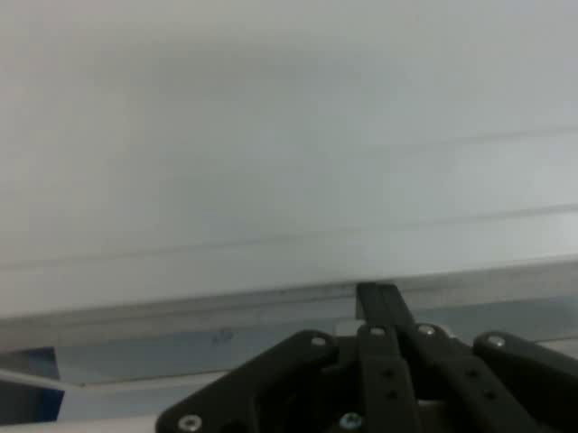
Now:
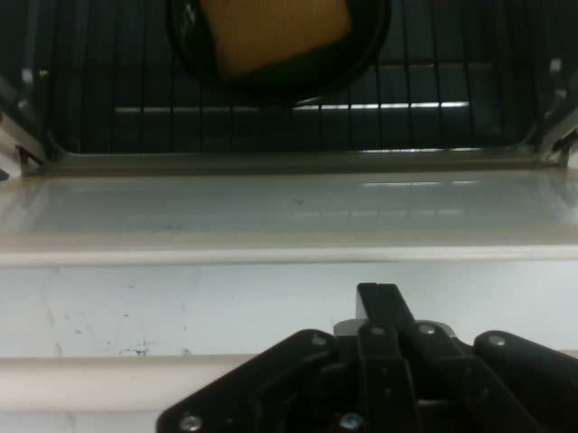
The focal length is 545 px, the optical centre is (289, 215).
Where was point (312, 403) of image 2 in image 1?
moved
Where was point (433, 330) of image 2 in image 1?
on the gripper
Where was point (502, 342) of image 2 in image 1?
on the gripper
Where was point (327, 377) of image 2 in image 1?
moved
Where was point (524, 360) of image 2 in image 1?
on the gripper
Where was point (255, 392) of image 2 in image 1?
on the gripper
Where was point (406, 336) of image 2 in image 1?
on the gripper
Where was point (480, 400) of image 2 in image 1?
on the gripper
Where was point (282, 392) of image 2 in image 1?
on the gripper
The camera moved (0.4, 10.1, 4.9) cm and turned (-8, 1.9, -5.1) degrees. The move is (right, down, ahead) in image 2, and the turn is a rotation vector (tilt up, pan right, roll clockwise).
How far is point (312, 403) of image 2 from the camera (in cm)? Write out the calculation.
In image 1: it moved, so can't triangulate
Estimated depth ~ 12.5 cm
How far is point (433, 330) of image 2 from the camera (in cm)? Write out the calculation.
In image 1: it moves with the camera, so can't triangulate
Estimated depth ~ 13.8 cm
